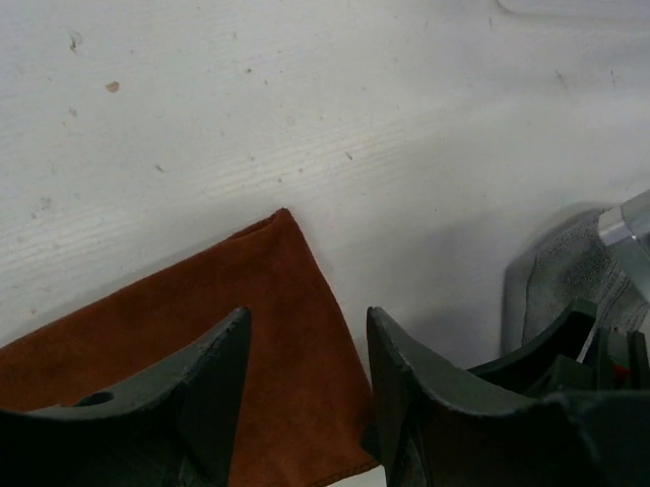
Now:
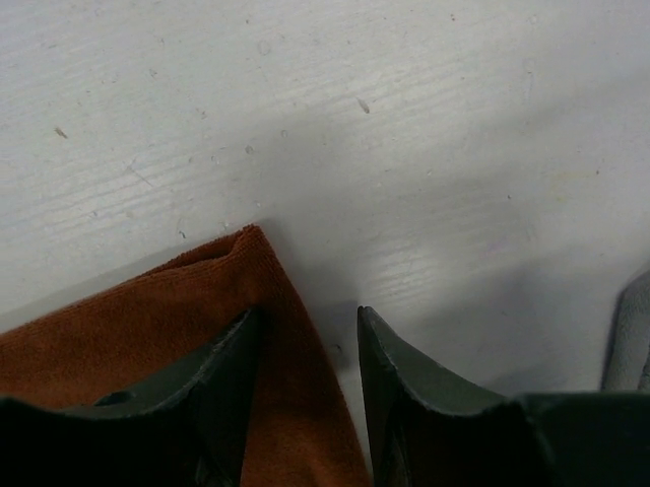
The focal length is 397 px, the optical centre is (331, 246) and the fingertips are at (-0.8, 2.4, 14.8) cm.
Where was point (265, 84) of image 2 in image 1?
[290, 141]
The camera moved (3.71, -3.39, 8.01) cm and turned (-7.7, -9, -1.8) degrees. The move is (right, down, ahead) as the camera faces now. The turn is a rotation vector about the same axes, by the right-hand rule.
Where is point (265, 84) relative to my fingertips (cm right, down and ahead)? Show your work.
In image 1: (290, 141)
Lens distortion: small
With the camera's turn undone = (290, 141) rotated by (7.7, 9, 1.8) degrees = (356, 81)
Disparity in x = 356 - 265 = 91 px
Pixels from centre = 356 - 331 = 25 px
Depth = (focal length * move right - pixels from centre * move ahead) / disparity = (397 * 3.71 - 25 * 8.01) / 91 = (1472.87 - 200.25) / 91 = 1272.62 / 91 = 14.0 cm
Right of the camera = (x - centre x) * depth / focal length = (265 - 331) * 14.0 / 397 = -2.3 cm
Down from the camera = (y - centre y) * depth / focal length = (84 - 246) * 14.0 / 397 = -5.7 cm
Offset = (right, down, depth) - fingertips = (-2.3, -5.7, 14.0) - (-0.8, 2.4, 14.8) = (-1.5, -8.1, -0.8) cm
Between the fingers? no
